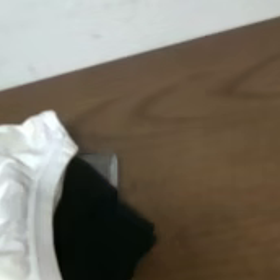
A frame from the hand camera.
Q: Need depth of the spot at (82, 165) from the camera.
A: The depth is 52.4 cm.
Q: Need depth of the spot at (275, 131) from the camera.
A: The depth is 60.9 cm.
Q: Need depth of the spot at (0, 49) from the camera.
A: The depth is 66.9 cm.
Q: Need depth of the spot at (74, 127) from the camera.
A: The depth is 65.8 cm.
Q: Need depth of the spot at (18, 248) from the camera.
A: The depth is 42.1 cm.
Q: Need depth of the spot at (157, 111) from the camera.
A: The depth is 65.5 cm.
